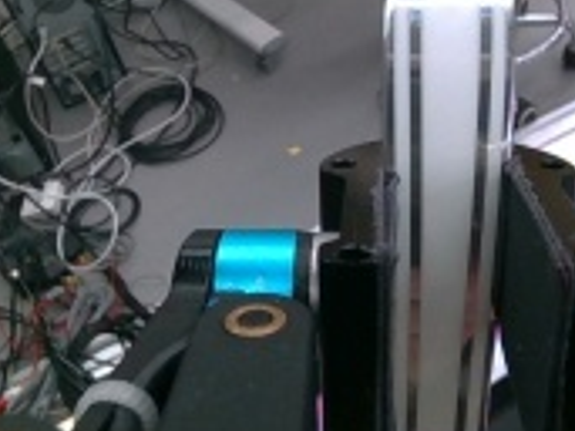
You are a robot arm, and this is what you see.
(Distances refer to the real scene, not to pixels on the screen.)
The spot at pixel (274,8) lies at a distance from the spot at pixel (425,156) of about 1.77 m.
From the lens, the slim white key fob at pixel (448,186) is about 0.09 m away.
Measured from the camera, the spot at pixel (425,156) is 0.09 m away.
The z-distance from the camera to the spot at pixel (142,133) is 1.56 m.
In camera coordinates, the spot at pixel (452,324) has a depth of 0.10 m.
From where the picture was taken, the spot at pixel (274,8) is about 1.79 m away.
